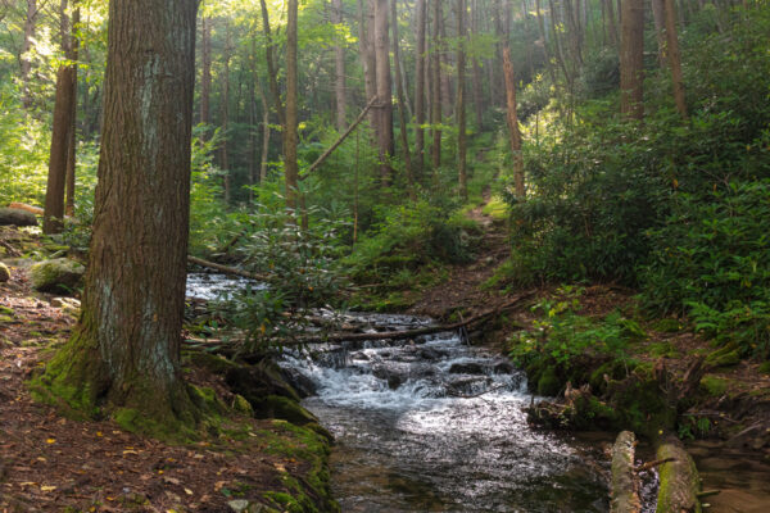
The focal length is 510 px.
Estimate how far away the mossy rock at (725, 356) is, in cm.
589.8
